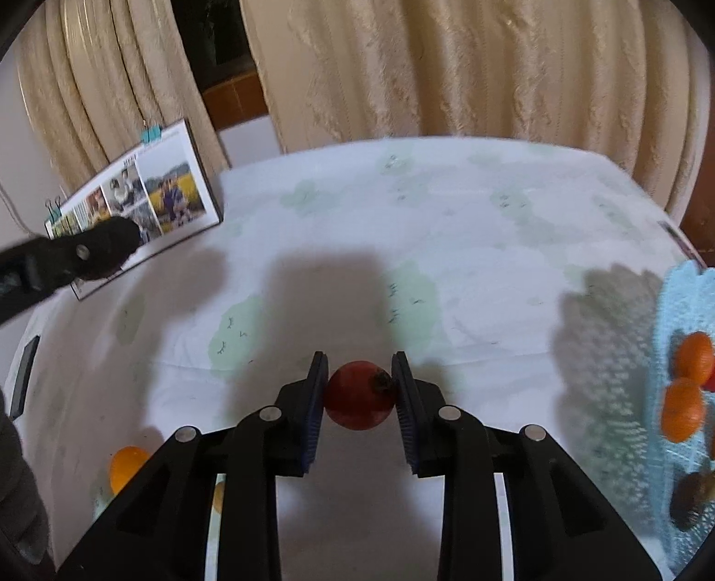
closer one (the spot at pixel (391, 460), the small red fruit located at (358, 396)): The small red fruit located at (358, 396).
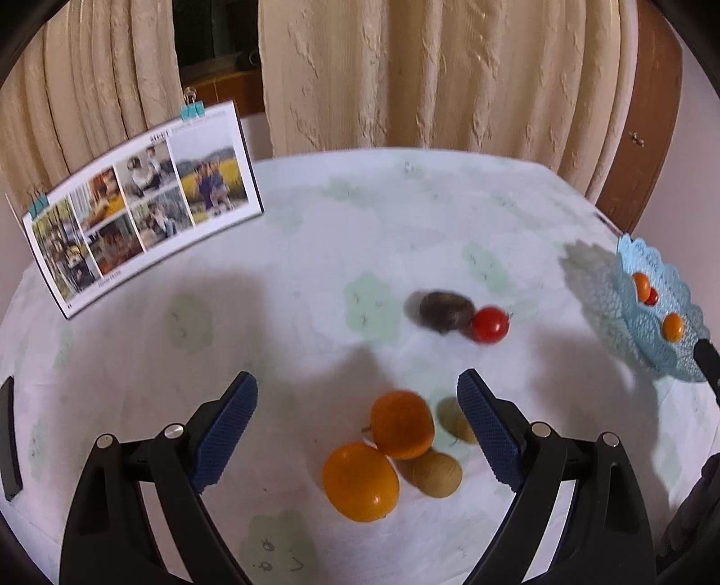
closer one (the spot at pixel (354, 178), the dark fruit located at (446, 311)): The dark fruit located at (446, 311).
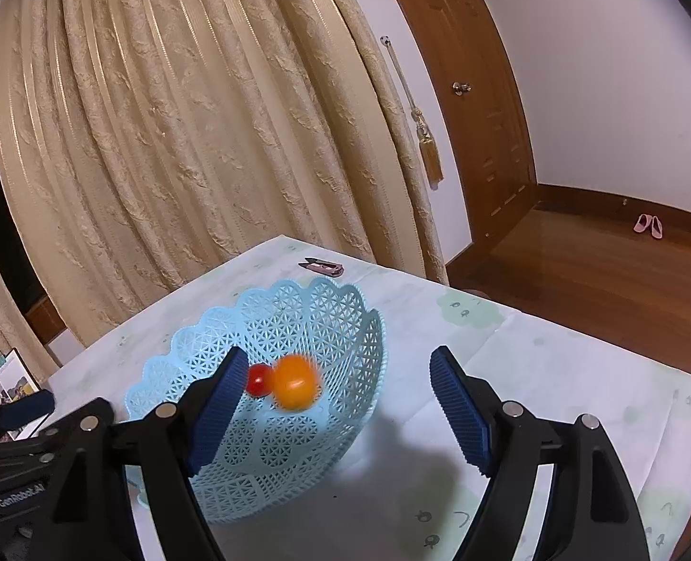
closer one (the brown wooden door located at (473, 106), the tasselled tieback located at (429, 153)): The tasselled tieback.
